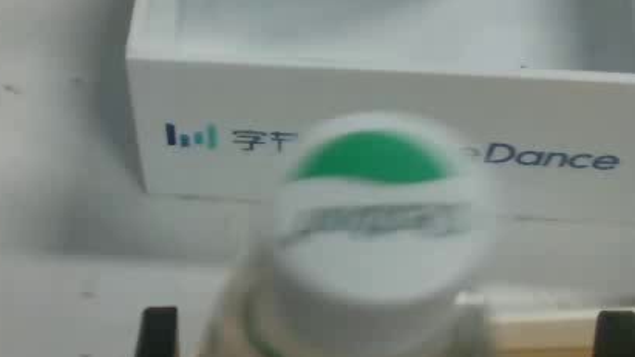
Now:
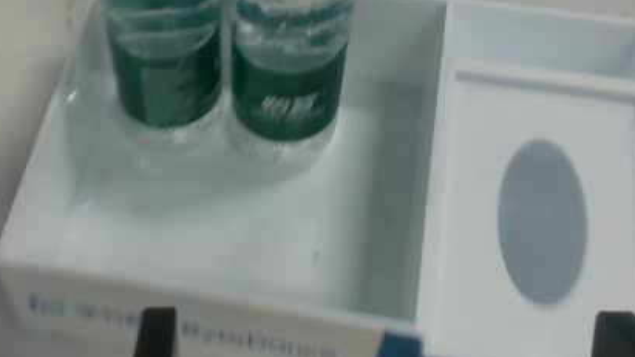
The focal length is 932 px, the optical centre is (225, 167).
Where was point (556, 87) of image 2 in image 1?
out of view
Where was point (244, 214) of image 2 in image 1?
[412, 30]
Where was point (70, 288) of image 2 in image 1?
[233, 95]
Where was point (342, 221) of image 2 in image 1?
[545, 26]
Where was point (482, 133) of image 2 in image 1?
out of view
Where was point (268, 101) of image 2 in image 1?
out of view
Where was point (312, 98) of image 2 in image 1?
out of view
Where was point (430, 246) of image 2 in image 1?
out of view
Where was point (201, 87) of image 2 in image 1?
out of view
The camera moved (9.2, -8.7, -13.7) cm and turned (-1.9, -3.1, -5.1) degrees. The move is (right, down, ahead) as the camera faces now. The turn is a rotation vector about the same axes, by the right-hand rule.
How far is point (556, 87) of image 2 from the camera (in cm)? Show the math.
In image 1: out of view, so can't triangulate
Estimated depth ≈ 46.9 cm
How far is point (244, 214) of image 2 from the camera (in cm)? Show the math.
In image 1: (412, 30)
Lens distortion: small
Corrected for the turn = (412, 30) rotated by (1.9, 3.1, 5.1) degrees = (479, 16)
Parallax in x = 479 - 244 = 235 px
Pixels from centre = 479 - 225 = 254 px
Depth = (focal length × move right - pixels from centre × move ahead) / parallax = (932 × 9.2 - 254 × (-13.7)) / 235 = (8574.4 - (-3479.8)) / 235 = 12054.2 / 235 = 51.3 cm
